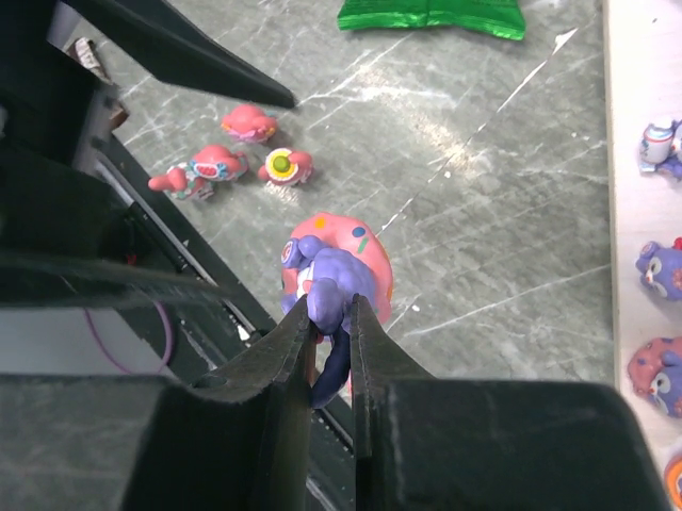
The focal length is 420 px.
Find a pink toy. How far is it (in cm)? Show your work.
Pixel: (247, 122)
Opposite edges: (234, 109), (265, 140)
Apparent size = √((265 - 234)² + (140 - 109)²) = 44 px
Real size ≈ 4.4 cm
Distance = focal length · real size / apparent size = 420 · 4.4 / 44 = 42.0 cm
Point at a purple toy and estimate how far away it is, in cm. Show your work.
Pixel: (659, 265)
Opposite edges: (659, 244), (659, 294)
Apparent size = 294 - 244 = 50 px
Real size ≈ 3.6 cm
Distance = focal length · real size / apparent size = 420 · 3.6 / 50 = 30.2 cm
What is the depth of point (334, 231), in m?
0.185
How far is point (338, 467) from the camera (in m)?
0.478
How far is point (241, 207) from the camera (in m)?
0.504
